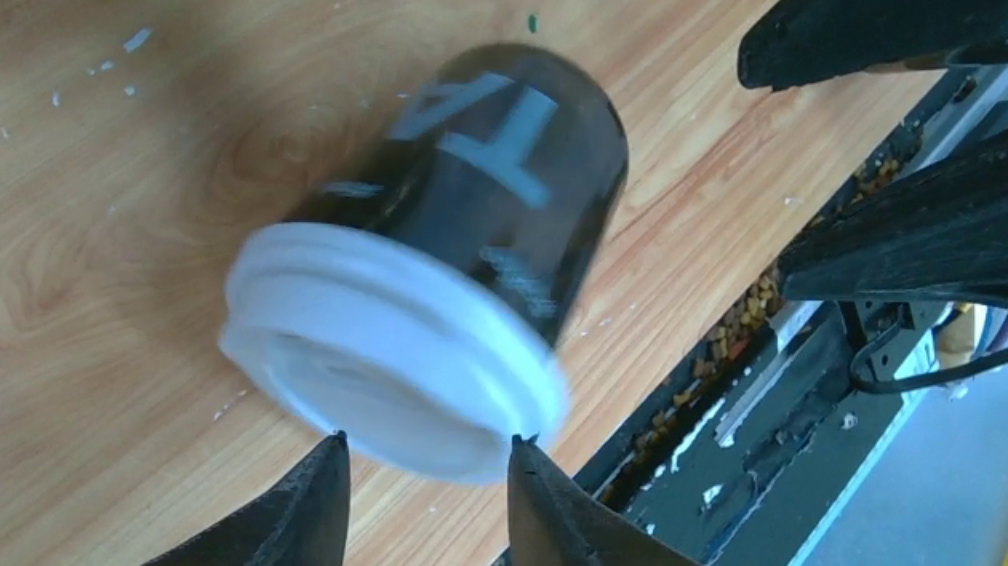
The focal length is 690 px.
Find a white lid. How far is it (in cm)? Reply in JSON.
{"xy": [373, 339], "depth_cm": 13.6}
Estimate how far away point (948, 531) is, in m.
0.475
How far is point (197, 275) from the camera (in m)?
0.197
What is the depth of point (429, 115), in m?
0.168
